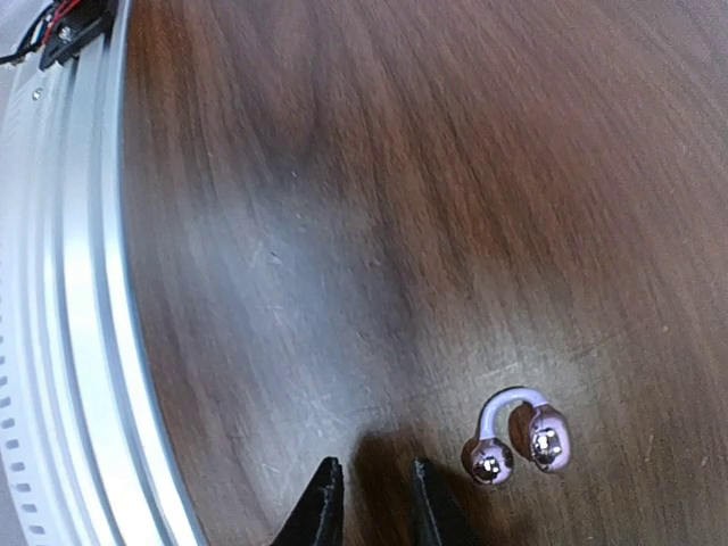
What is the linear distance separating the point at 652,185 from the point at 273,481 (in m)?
0.16

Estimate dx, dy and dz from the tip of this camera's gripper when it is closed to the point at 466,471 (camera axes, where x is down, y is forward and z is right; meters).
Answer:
(0.003, 0.006, 0.026)

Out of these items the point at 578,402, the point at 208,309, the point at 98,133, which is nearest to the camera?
the point at 578,402

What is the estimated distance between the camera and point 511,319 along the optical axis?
0.11 metres

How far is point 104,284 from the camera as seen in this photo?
0.13m

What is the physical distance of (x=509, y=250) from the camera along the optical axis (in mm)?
110

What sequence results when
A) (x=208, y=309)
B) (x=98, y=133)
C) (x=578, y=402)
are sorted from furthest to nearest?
(x=98, y=133) > (x=208, y=309) > (x=578, y=402)

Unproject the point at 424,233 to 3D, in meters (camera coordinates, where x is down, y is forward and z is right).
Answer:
(-0.011, 0.115, 0.017)

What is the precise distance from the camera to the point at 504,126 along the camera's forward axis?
11.9 centimetres

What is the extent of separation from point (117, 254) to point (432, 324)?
125mm

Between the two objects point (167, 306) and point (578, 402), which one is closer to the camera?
point (578, 402)

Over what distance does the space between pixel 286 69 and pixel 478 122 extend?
79 mm

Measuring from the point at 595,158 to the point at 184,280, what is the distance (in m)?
0.15

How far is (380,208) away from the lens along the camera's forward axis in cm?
11.9

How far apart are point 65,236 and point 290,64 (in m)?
0.13

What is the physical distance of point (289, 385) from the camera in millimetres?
112

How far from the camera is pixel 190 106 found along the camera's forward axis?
0.474 ft

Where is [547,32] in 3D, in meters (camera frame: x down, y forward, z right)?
(-0.097, 0.125, 0.072)

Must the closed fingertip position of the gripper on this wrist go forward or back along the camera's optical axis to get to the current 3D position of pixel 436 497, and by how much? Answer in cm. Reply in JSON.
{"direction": "back", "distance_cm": 2.1}

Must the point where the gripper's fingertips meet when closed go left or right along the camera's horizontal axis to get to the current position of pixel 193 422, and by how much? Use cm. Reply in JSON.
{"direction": "left", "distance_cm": 6.1}

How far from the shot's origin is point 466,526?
0.06m

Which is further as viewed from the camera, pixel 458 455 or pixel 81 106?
pixel 81 106

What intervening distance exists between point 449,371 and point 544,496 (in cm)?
4.9

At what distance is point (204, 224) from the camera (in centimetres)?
12.9

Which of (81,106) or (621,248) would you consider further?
(81,106)

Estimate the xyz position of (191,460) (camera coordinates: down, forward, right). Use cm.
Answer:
(6.5, 11.1, -6.1)

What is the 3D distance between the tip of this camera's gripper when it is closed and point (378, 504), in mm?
16
